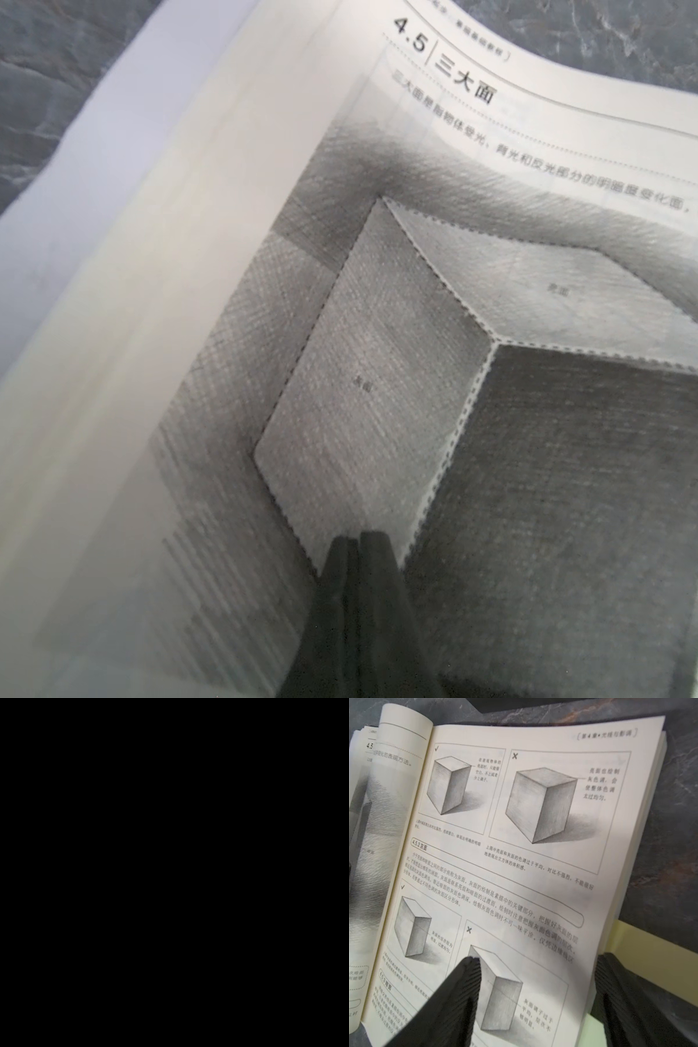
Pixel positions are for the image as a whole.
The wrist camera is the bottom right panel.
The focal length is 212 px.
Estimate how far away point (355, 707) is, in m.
0.292
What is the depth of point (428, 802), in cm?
17.5
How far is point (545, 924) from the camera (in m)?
0.125
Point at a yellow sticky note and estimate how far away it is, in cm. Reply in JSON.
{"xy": [675, 969], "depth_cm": 10.4}
